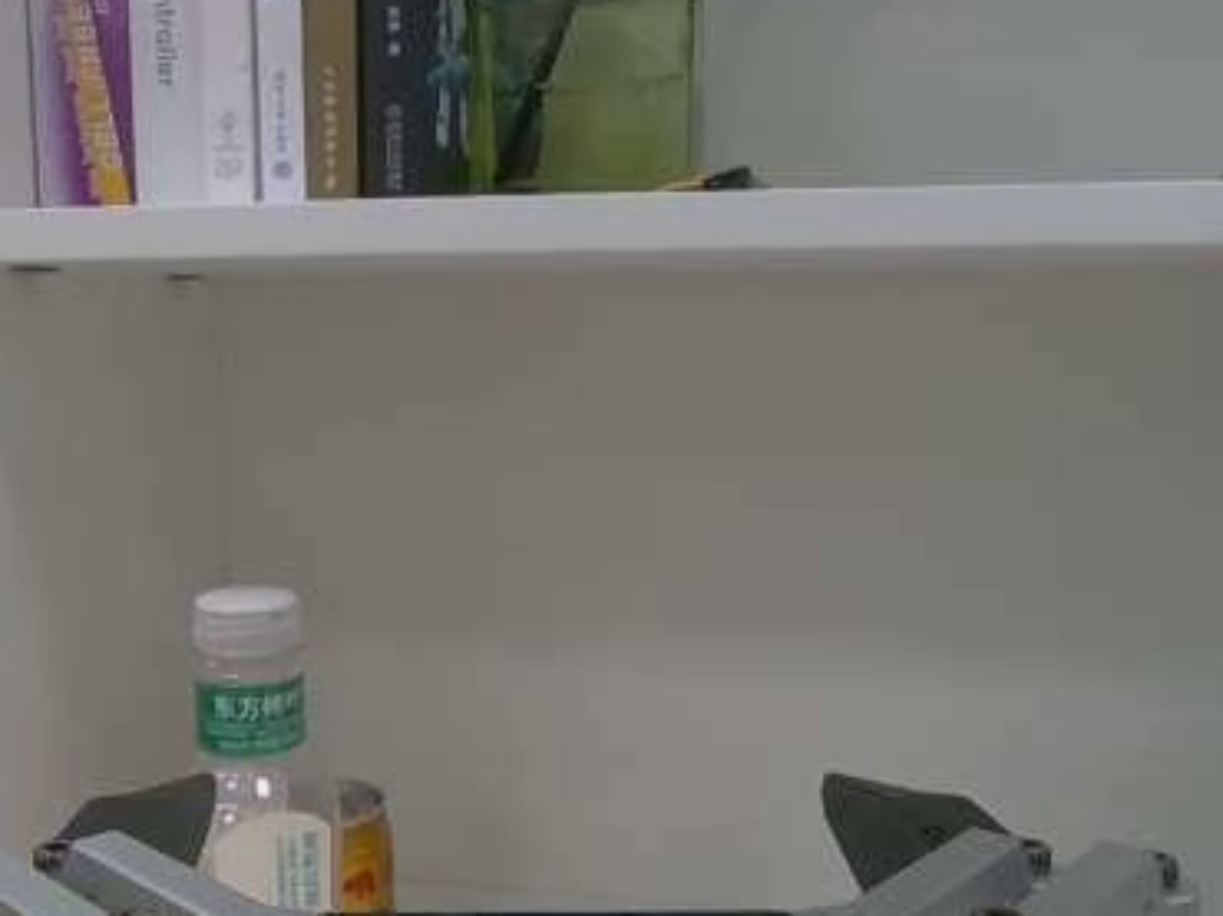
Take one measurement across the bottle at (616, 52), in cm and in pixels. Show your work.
Actual span ≈ 8.8 cm
Endpoints: (474, 52), (695, 52)
Span in pixels = 695 - 474 = 221 px
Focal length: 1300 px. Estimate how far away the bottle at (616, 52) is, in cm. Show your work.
Depth = focal length · actual span / span in pixels = 1300 · 8.8 / 221 = 51.8 cm
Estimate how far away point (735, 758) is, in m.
0.665
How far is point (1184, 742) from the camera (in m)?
0.616
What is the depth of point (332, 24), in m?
0.472
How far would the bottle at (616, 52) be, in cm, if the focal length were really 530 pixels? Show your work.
Depth = focal length · actual span / span in pixels = 530 · 8.8 / 221 = 21.1 cm
